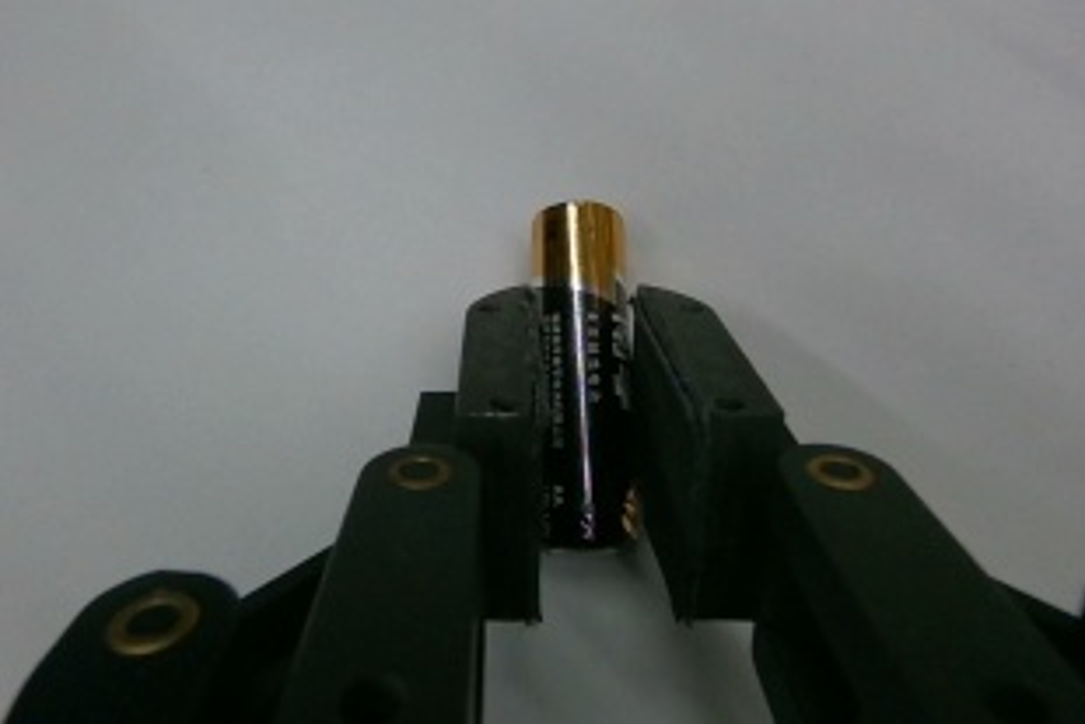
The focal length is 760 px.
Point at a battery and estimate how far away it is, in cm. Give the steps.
Position in the image: (575, 225)
Edges: (577, 204), (591, 547)
Apparent size = √((591 − 577)² + (547 − 204)²) = 343 px
Real size ≈ 4.2 cm
Distance = focal length × real size ÷ apparent size = 760 × 4.2 ÷ 343 = 9.3 cm
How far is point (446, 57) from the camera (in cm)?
14.2
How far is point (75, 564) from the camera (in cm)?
11.1
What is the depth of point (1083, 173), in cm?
12.3
